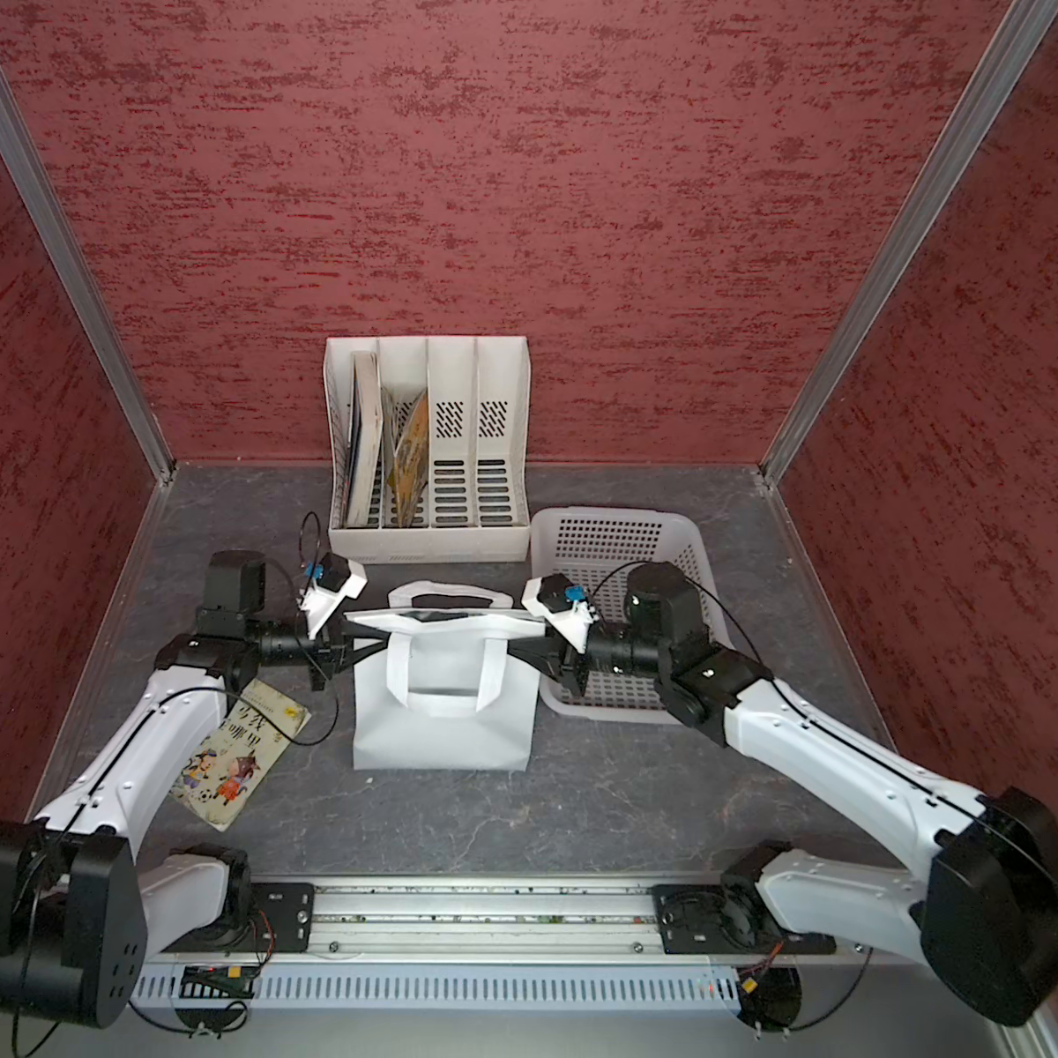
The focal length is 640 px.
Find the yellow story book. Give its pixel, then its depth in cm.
(406, 423), 96.7 cm
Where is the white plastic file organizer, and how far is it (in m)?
(420, 434), 1.041 m
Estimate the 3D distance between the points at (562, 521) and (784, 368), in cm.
47.9
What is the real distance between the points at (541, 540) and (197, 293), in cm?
66.1
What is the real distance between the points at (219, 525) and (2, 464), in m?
0.37
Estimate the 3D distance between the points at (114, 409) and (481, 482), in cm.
66.0
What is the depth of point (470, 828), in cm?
82.2
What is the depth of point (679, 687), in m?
0.61
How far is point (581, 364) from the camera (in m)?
1.09
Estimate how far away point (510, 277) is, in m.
0.97
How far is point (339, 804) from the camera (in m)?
0.84
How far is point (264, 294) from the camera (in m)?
0.99
